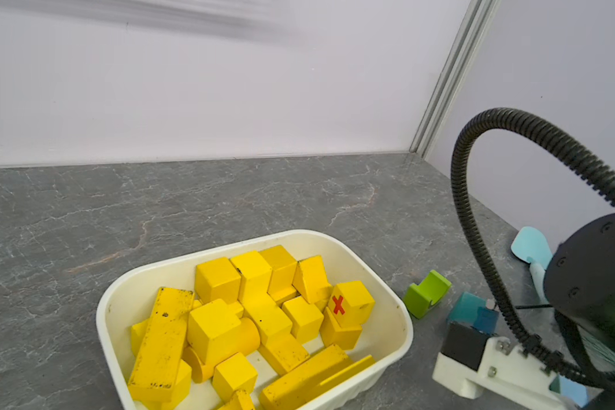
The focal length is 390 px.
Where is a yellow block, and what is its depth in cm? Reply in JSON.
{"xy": [153, 375], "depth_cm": 27.3}
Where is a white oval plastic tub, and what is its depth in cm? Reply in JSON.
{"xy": [126, 303], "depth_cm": 31.2}
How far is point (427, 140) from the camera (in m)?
0.897
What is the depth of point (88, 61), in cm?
49.6
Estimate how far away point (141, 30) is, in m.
0.511
